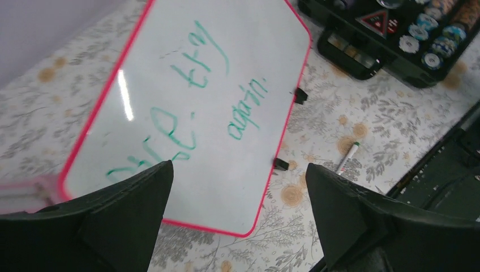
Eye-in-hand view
### Left or right of the gripper: the marker seen at <354, 148>?
[A] right [B] left
[A]

### whats the distance to the whiteboard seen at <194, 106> from the gripper fingers
[A] 9.8 cm [B] 38.9 cm [C] 77.5 cm [D] 19.6 cm
[D]

### How far should the end effector advance along its axis to be level with the marker seen at <354, 148>?
[A] 35.2 cm [B] 6.8 cm [C] 11.8 cm [D] 20.4 cm
[D]

